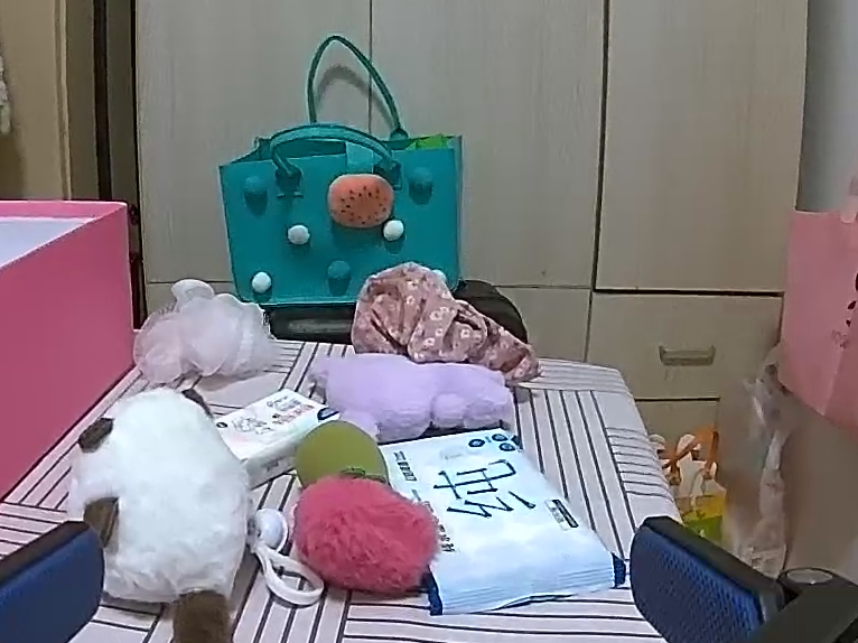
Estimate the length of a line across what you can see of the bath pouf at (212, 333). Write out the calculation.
Physical span ≈ 8.4 cm
Endpoints: (137, 333), (270, 333)
Apparent span = 270 - 137 = 133 px
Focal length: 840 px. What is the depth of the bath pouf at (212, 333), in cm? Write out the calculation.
Depth = focal length * physical span / apparent span = 840 * 8.4 / 133 = 53.1 cm
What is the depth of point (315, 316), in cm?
106.5
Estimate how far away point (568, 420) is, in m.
0.475
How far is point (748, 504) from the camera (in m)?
1.195
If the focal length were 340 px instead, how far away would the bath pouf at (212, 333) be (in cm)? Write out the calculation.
Depth = focal length * physical span / apparent span = 340 * 8.4 / 133 = 21.5 cm
